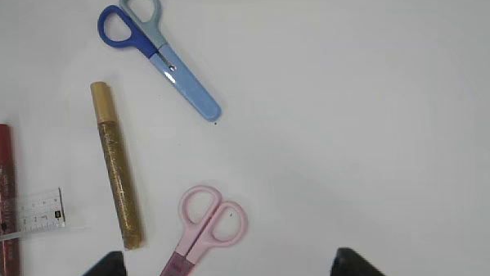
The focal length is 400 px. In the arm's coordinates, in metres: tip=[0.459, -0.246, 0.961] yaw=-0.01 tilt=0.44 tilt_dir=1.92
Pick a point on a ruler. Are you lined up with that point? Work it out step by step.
Ruler: pixel (40, 213)
Where the gripper would land: (260, 206)
Gap right in the picture ≈ -0.162 m
Gap up in the picture ≈ -0.005 m
Picture right, in the arm's axes = (cos(yaw), sin(yaw)) = (cos(-0.01), sin(-0.01)) = (1.000, -0.010)
Picture up, in the arm's axes = (-sin(yaw), cos(yaw)) = (0.010, 1.000)
Move = gap right * picture right + gap up * picture up = -0.162 * (1.000, -0.010) + (-0.005) * (0.010, 1.000) = (-0.162, -0.003) m
Target = tip + move = (0.459, -0.246) + (-0.162, -0.003) = (0.297, -0.249) m
Distance to move = sqrt((-0.162)^2 + (-0.003)^2) = 0.162 m
Lined up (within 0.02 m)? 0.162 >= 0.02, so no
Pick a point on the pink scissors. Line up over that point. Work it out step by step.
Pink scissors: pixel (198, 239)
Where the gripper would land: (260, 206)
Gap right in the picture ≈ -0.046 m
Gap up in the picture ≈ -0.024 m
Picture right, in the arm's axes = (cos(yaw), sin(yaw)) = (cos(-0.01), sin(-0.01)) = (1.000, -0.010)
Picture up, in the arm's axes = (-sin(yaw), cos(yaw)) = (0.010, 1.000)
Move = gap right * picture right + gap up * picture up = -0.046 * (1.000, -0.010) + (-0.024) * (0.010, 1.000) = (-0.046, -0.024) m
Target = tip + move = (0.459, -0.246) + (-0.046, -0.024) = (0.413, -0.270) m
Distance to move = sqrt((-0.046)^2 + (-0.024)^2) = 0.052 m
Lined up already (within 0.02 m)? 0.052 >= 0.02, so no
